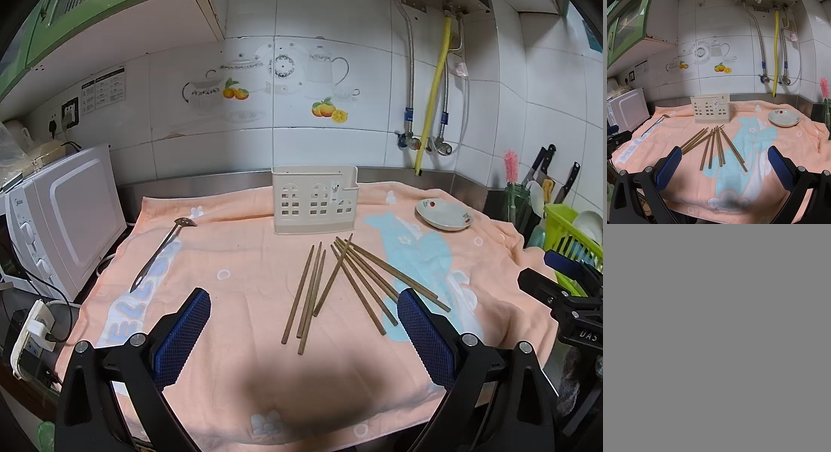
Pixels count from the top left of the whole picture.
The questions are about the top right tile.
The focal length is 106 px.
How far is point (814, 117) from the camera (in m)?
0.42
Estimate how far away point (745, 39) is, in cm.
48.2
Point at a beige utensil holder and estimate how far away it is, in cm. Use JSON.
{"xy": [710, 108], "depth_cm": 51.7}
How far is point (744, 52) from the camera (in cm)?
52.0
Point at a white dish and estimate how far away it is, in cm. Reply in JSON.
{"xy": [784, 118], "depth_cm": 51.9}
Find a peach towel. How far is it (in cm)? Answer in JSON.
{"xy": [792, 155], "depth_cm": 28.6}
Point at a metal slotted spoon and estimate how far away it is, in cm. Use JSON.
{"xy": [655, 123], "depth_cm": 55.2}
